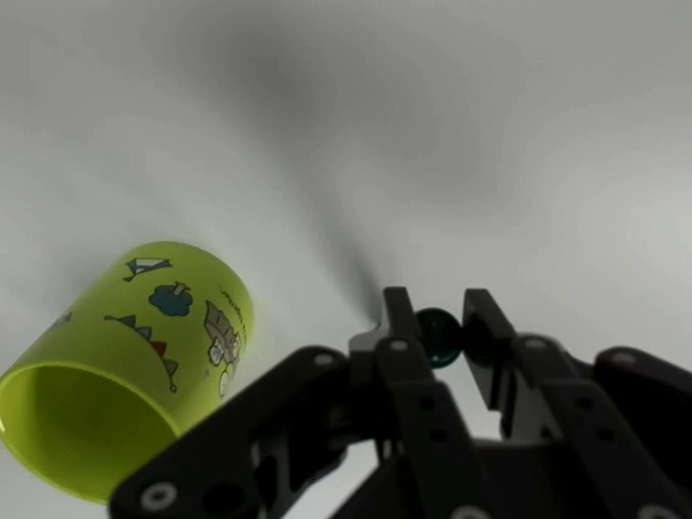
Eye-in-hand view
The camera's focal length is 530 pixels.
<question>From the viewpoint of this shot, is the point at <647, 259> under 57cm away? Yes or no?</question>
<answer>Yes.</answer>
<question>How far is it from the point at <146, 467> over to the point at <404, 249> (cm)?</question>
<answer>18.6</answer>
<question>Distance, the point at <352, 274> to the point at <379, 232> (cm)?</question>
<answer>2.8</answer>
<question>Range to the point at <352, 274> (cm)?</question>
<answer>27.0</answer>
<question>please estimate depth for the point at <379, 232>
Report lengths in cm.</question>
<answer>25.6</answer>
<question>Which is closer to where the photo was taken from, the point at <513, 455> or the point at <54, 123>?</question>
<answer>point at <513, 455></answer>
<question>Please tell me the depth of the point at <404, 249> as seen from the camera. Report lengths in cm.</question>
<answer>25.9</answer>
